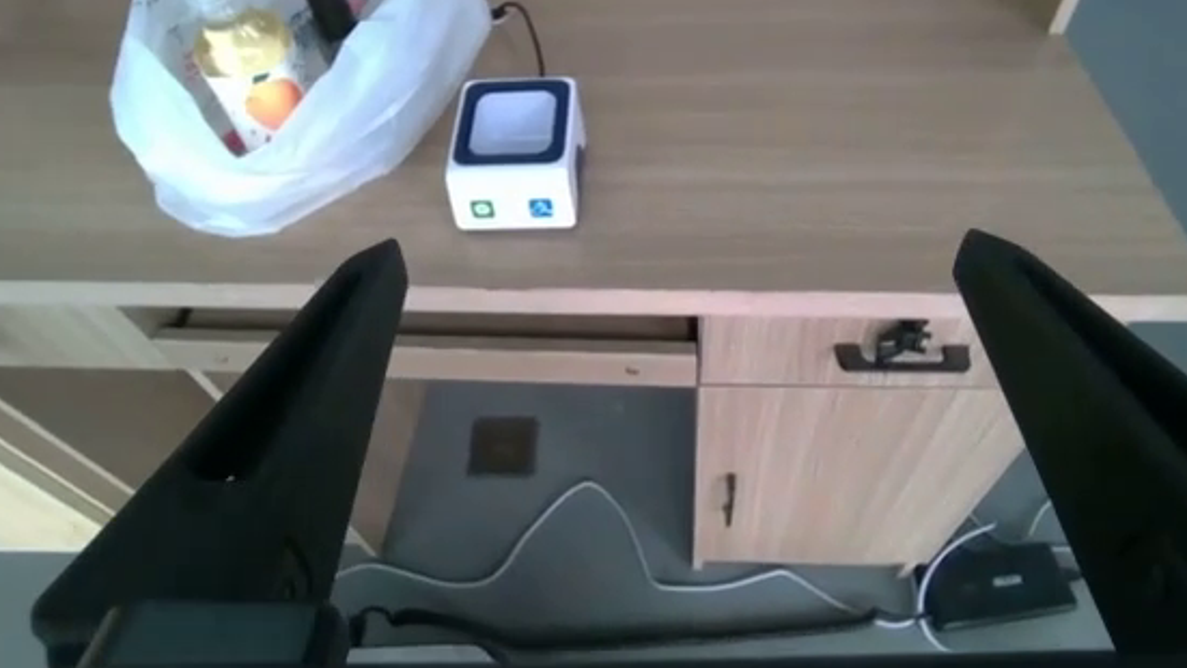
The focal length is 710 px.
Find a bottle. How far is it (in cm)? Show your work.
Position in the image: (248, 59)
Edges: (202, 75), (286, 27)
Apparent size = √((286 − 202)² + (75 − 27)²) = 97 px
Physical size ≈ 6.7 cm
Depth = focal length × physical size / apparent size = 710 × 6.7 / 97 = 49.0 cm
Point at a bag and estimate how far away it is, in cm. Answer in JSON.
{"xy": [369, 110], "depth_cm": 53.5}
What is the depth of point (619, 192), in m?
0.582
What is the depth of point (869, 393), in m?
0.625
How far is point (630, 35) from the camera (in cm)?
72.5
